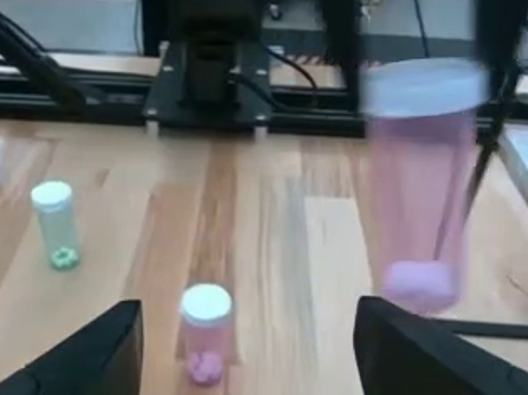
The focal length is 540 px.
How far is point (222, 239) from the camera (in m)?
0.424
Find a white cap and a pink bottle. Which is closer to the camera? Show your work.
White cap: pixel (419, 86), depth ≈ 11.6 cm
Pink bottle: pixel (205, 300), depth ≈ 28.9 cm
Compare the depths: 11.6 < 28.9
Answer: white cap
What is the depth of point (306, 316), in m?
0.363
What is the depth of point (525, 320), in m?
0.363
